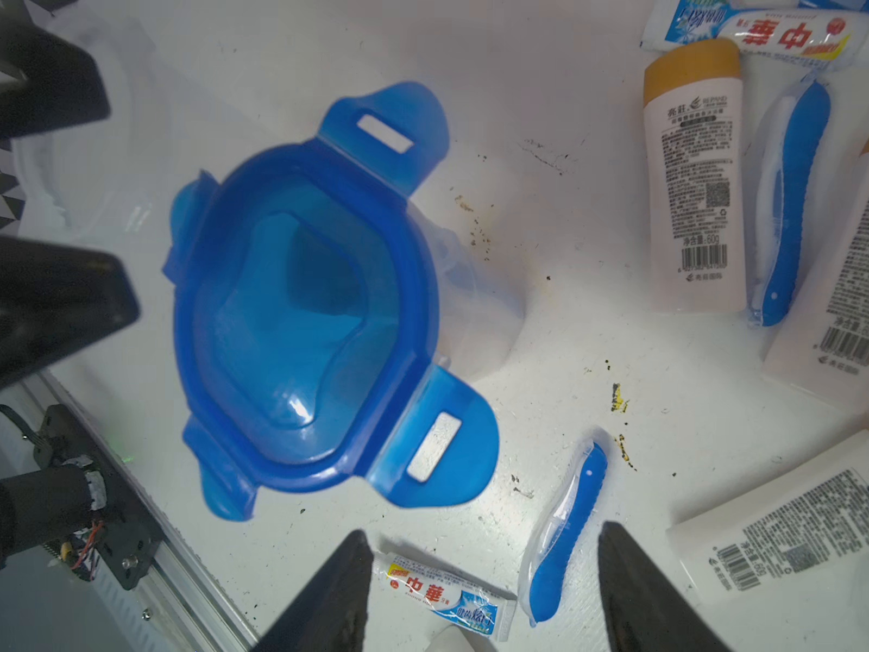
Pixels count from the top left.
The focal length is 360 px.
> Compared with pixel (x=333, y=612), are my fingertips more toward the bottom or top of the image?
The fingertips are closer to the top edge than pixel (x=333, y=612).
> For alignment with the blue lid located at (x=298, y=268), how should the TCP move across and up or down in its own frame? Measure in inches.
Aligning the claw with the blue lid located at (x=298, y=268) in the gripper's own frame takes 1.9 inches left and 2.3 inches up.
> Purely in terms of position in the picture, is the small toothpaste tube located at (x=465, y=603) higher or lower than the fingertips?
The small toothpaste tube located at (x=465, y=603) is lower in the picture.
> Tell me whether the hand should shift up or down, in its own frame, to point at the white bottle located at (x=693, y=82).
To aim directly at the white bottle located at (x=693, y=82), the end effector must shift, in its own frame, up.
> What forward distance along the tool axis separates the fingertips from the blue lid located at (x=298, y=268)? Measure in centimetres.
About 3.7 centimetres.
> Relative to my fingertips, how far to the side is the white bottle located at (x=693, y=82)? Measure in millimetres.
106 millimetres right.
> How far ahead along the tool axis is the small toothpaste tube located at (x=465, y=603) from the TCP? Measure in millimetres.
The small toothpaste tube located at (x=465, y=603) is 76 millimetres ahead.
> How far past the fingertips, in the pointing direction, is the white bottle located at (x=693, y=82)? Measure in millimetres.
Around 143 millimetres to go.
